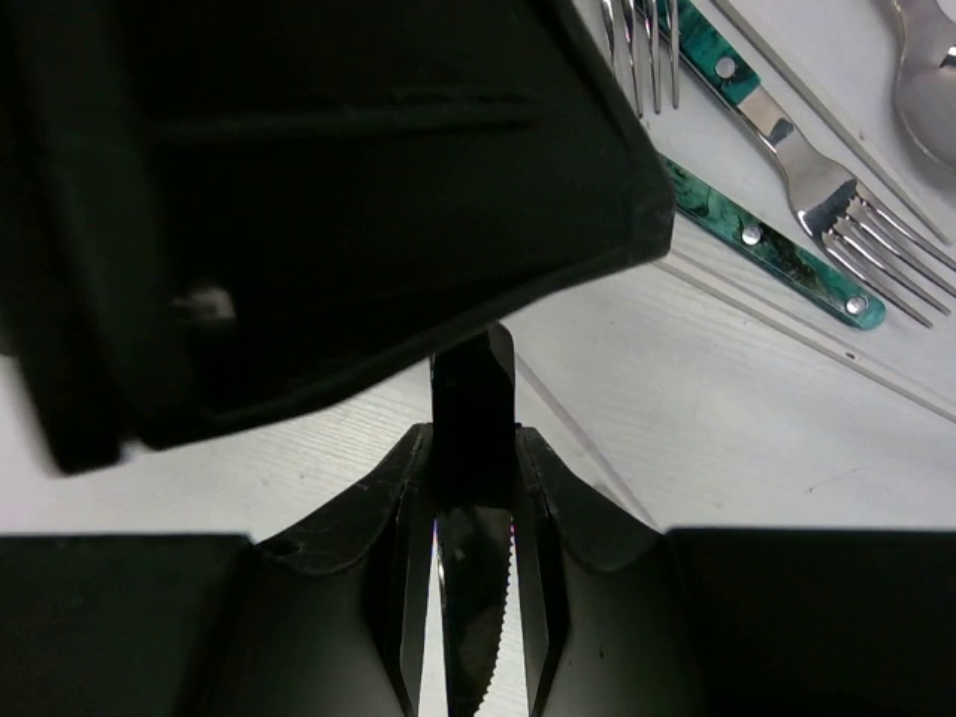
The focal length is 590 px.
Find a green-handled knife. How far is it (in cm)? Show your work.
Position in the image: (808, 275)
Endpoints: (755, 262), (776, 231)
Apparent size = √((776 - 755)² + (262 - 231)²) = 37 px
True size ≈ 1.3 cm
Distance from the camera = focal length × true size / apparent size = 590 × 1.3 / 37 = 20.7 cm
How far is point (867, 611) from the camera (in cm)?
3.0
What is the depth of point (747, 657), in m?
0.029
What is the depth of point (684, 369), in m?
0.227
